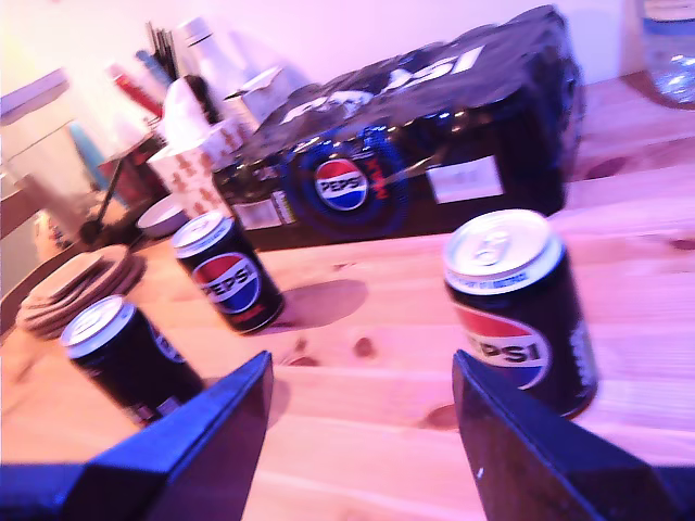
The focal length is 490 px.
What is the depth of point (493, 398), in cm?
10.2
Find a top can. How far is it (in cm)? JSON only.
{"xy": [503, 250], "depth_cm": 24.5}
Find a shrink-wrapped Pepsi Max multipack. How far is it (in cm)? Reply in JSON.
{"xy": [442, 135], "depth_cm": 42.6}
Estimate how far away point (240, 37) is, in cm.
76.3
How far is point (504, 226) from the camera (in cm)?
25.9
